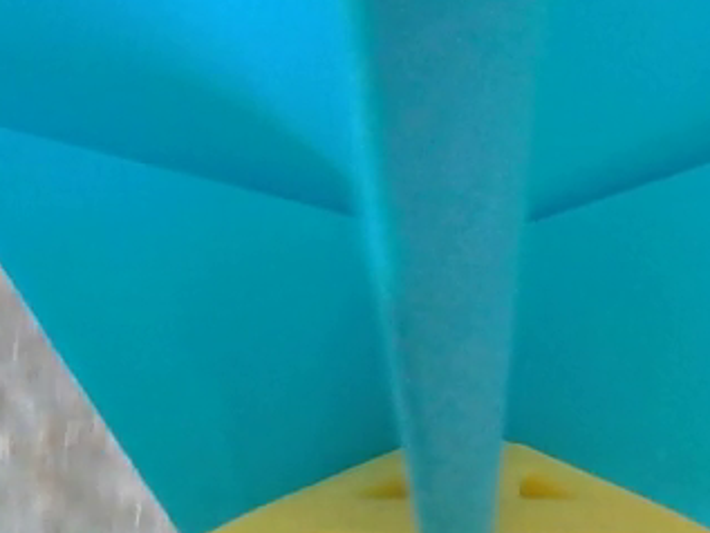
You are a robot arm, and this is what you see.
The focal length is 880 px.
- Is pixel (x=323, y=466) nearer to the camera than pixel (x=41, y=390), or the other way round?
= pixel (x=323, y=466)
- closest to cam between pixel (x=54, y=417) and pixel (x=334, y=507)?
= pixel (x=334, y=507)
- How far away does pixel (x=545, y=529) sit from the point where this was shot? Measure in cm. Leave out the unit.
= 7.3
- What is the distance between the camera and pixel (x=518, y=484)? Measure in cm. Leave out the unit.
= 8.2
